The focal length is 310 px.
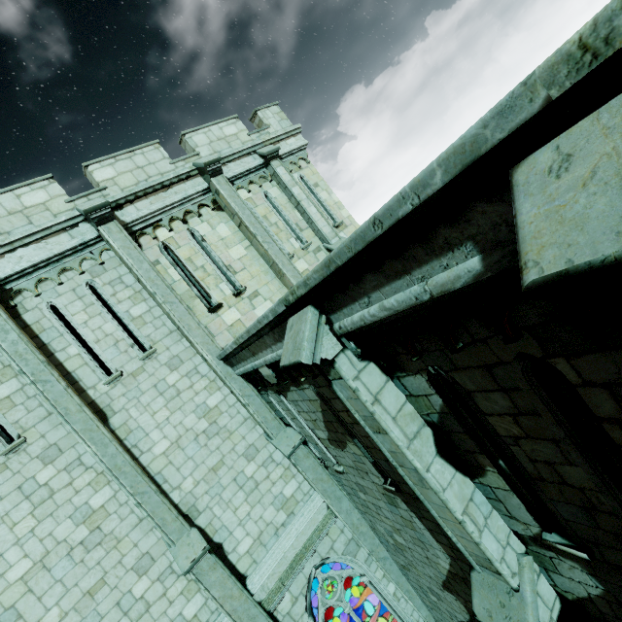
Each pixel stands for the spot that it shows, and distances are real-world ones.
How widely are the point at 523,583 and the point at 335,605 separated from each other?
6.67 m

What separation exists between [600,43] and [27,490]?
33.9 ft

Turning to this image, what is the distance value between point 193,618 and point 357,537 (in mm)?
4296

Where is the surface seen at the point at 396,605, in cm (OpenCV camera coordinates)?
(245, 848, 895)

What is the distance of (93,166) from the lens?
29.3 feet

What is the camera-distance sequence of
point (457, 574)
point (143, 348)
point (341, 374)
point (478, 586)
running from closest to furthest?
point (341, 374)
point (478, 586)
point (457, 574)
point (143, 348)

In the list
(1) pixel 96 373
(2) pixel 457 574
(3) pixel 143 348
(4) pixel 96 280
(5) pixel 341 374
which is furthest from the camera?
(3) pixel 143 348

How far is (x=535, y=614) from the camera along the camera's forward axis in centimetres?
386

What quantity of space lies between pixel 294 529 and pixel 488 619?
17.0 ft

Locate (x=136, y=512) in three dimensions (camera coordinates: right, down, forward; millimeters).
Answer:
(-4089, 4727, 7289)

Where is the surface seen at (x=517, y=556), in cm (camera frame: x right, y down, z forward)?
(272, 324, 410)

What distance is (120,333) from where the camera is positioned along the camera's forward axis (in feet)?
27.2

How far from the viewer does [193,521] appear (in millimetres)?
7641

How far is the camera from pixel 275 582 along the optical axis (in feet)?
25.1

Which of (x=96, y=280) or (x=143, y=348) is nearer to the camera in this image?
(x=96, y=280)

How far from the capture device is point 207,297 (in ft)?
31.8

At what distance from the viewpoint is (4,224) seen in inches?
302

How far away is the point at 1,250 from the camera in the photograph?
7.45 meters

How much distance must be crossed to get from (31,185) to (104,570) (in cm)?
950

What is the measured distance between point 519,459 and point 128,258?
923 centimetres

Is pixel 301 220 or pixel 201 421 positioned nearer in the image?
pixel 201 421

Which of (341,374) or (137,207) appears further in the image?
(137,207)

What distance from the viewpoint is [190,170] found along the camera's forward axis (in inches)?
395
